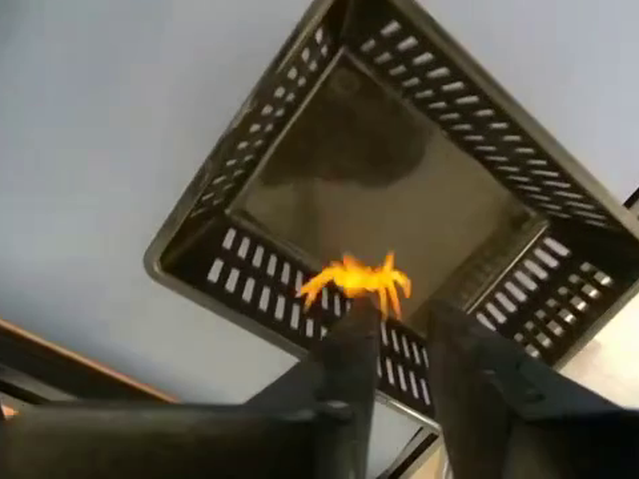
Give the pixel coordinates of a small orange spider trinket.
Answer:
(357, 278)

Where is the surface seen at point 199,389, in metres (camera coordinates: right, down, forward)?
(-0.058, 0.073, 0.211)

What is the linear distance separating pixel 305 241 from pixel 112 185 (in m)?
0.079

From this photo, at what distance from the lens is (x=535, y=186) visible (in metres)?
0.162

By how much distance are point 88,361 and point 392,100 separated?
0.174 m

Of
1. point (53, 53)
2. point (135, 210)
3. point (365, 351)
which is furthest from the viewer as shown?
point (135, 210)

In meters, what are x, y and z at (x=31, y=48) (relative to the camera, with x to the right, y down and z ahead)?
(-0.100, -0.066, 0.155)

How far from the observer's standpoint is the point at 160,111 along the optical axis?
0.167 metres

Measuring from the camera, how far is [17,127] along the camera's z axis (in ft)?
0.536

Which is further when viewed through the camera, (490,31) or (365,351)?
(490,31)

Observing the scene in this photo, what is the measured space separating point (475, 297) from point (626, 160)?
9.7 centimetres

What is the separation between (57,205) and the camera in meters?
0.175

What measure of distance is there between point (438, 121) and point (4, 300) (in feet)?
0.629

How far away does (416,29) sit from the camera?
0.118m

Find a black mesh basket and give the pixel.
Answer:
[250, 147]

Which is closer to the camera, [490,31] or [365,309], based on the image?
[365,309]

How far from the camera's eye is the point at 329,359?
0.071 m

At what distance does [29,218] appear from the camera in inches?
6.90

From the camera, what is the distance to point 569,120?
0.609ft
